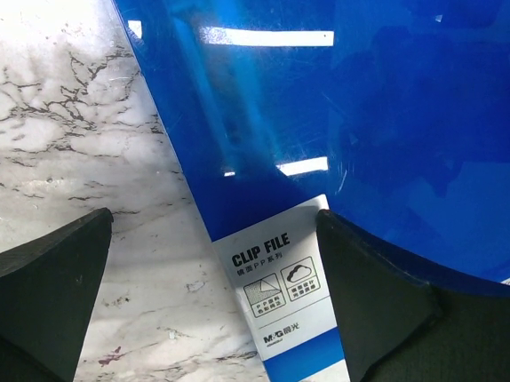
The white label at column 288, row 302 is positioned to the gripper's right.
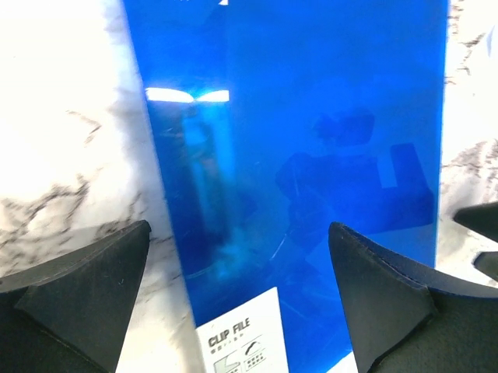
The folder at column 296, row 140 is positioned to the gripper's right.
